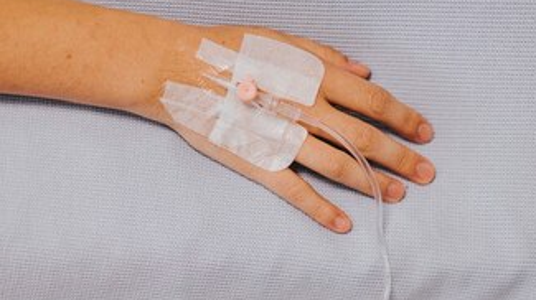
The medical tape at (246, 117): how wide (m)?
Answer:
0.080
